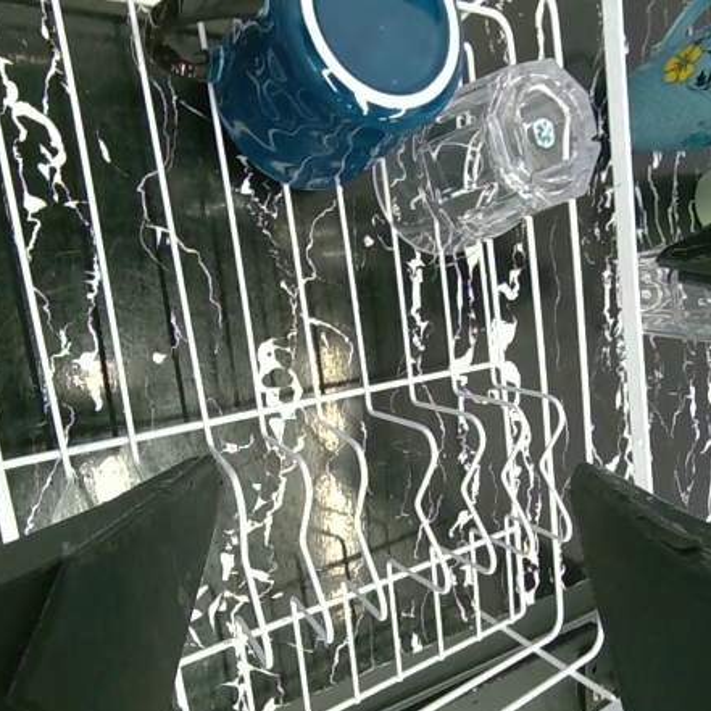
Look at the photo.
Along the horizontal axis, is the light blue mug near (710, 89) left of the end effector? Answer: Nope
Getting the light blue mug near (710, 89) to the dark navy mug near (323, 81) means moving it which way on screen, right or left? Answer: Left
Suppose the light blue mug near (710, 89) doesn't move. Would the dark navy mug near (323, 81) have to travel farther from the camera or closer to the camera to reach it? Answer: Farther
